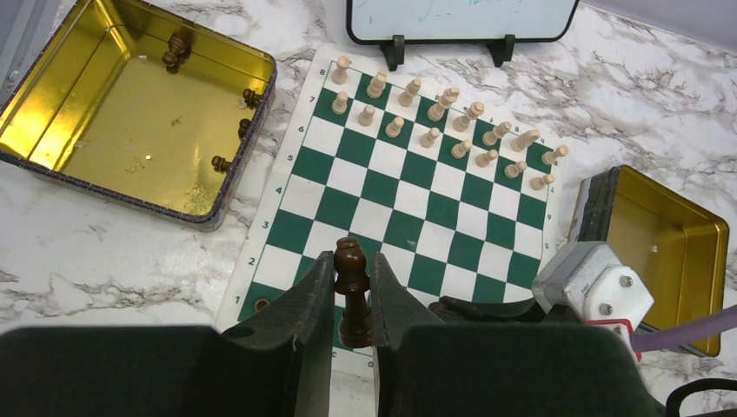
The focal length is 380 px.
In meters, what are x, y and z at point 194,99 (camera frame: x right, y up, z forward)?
(-0.178, 0.113, 0.373)

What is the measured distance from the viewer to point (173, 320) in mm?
327

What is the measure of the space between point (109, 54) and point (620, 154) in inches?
24.26

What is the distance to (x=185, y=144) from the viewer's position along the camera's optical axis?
360mm

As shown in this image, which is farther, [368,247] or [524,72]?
[524,72]

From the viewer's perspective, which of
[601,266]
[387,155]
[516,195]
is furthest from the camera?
[516,195]

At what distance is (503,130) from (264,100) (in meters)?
0.258

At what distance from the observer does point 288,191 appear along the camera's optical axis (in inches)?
14.86

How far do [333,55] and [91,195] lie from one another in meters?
0.280

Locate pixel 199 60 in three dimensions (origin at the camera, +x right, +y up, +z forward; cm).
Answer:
(-17.7, 15.6, 38.3)

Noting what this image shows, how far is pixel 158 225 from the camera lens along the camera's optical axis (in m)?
0.342

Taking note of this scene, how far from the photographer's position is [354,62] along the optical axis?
433mm

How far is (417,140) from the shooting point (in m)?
0.430

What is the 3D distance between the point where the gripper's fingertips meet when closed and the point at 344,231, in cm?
23.5

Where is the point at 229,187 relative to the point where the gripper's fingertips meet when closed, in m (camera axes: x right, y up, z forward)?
(-0.114, 0.041, 0.171)

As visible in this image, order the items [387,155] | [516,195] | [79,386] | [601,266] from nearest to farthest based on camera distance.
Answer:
[79,386]
[601,266]
[387,155]
[516,195]

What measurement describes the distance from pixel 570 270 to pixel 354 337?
0.112 meters

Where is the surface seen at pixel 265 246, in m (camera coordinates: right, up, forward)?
(-0.102, -0.032, 0.360)

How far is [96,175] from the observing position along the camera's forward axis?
333 mm

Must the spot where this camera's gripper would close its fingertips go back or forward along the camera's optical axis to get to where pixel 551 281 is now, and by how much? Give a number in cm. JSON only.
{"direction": "forward", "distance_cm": 3.8}

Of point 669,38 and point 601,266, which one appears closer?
point 601,266

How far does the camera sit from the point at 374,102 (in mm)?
427

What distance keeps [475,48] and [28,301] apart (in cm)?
53.6

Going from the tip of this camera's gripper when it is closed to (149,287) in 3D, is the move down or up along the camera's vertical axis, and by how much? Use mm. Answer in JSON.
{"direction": "down", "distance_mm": 46}

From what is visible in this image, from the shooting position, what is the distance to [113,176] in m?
0.337

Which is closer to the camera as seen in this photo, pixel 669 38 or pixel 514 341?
pixel 514 341

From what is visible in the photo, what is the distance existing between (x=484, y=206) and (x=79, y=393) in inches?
16.93
